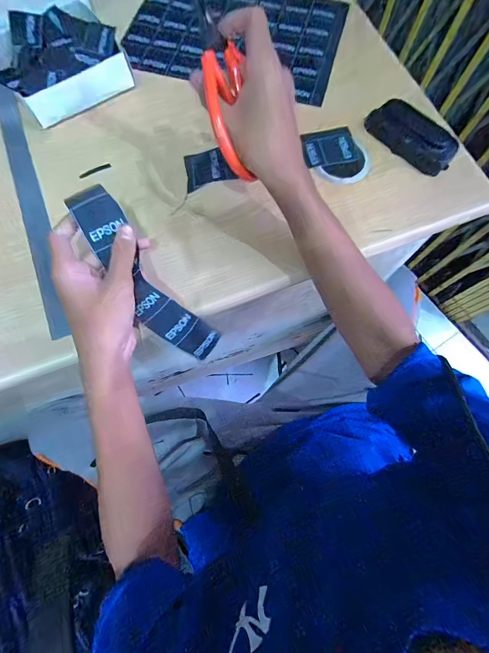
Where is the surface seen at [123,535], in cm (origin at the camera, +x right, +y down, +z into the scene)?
(-10.9, 18.9, 27.6)

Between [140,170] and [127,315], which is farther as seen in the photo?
[140,170]

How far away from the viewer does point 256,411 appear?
0.533 m

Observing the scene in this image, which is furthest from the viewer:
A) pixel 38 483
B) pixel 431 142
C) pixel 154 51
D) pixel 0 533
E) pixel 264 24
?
pixel 38 483

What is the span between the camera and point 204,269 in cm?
33.5

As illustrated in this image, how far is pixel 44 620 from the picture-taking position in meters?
0.532

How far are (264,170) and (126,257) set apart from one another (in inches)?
5.66

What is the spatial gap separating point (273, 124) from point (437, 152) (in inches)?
8.69

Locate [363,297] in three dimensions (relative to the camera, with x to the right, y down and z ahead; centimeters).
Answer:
(11.4, -2.8, 29.3)

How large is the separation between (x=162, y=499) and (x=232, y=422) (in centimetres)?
21.8

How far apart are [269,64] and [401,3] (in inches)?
32.35

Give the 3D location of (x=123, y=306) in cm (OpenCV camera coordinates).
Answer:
(-10.5, -1.7, 26.4)

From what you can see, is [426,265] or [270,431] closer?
[270,431]

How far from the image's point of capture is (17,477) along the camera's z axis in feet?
2.111

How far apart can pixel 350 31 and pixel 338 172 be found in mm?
247

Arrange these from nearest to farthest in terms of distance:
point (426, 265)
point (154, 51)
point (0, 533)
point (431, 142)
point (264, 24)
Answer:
point (264, 24)
point (431, 142)
point (154, 51)
point (0, 533)
point (426, 265)

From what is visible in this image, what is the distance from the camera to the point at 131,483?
283mm

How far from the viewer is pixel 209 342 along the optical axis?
0.332m

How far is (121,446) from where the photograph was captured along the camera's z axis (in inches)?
10.79

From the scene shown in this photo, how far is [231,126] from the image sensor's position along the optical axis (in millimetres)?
259

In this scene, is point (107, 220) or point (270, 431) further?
point (270, 431)

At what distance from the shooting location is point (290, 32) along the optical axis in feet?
1.408

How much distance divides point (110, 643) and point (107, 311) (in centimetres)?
25.2
